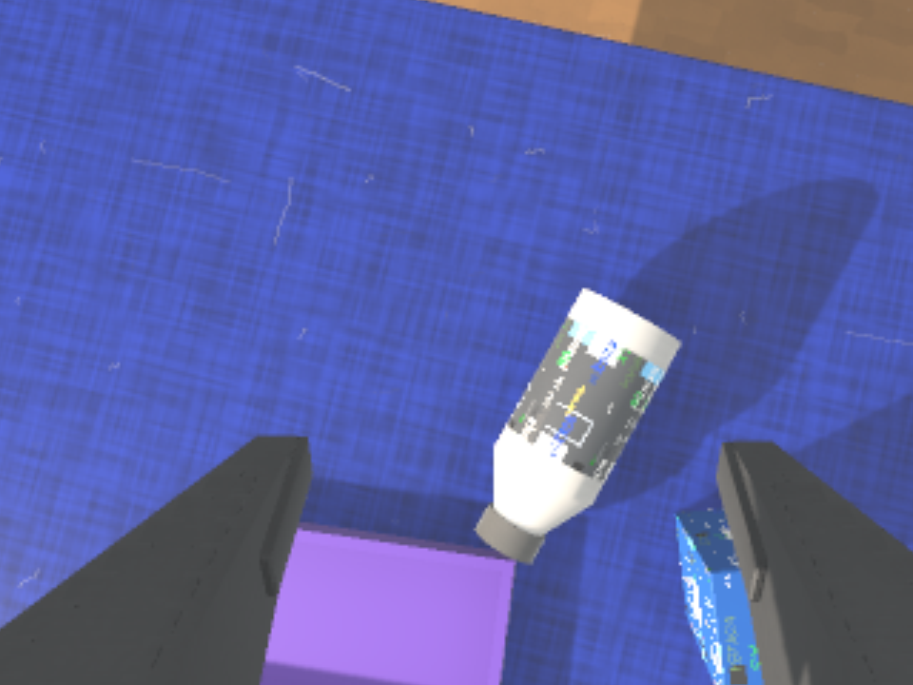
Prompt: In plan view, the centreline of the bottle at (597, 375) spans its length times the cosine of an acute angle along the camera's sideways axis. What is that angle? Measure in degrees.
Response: 60 deg.

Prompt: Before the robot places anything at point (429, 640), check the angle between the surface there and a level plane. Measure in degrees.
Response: 0 deg.

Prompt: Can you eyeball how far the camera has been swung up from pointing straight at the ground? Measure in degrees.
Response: 8 deg.

